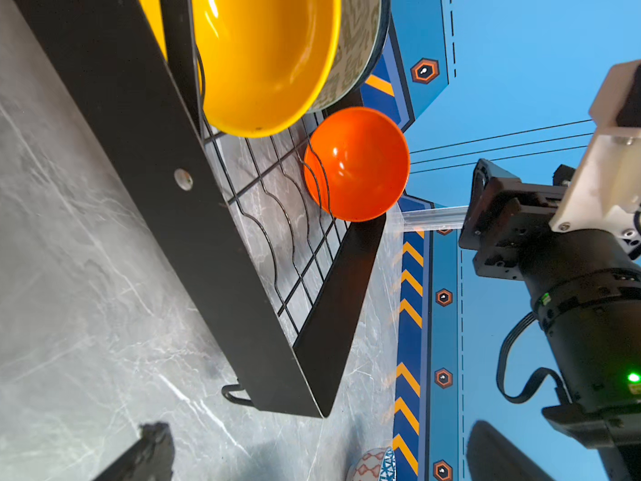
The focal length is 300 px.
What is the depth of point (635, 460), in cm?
15.9
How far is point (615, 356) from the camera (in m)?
0.155
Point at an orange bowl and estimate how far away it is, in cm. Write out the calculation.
Location: (355, 165)
Endpoints: (315, 202), (398, 126)
Span in the image = sqrt((398 - 315)^2 + (202 - 126)^2) = 113 px
Actual span ≈ 11.6 cm
Depth = focal length * actual span / span in the image = 300 * 11.6 / 113 = 30.8 cm
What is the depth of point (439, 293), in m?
0.842
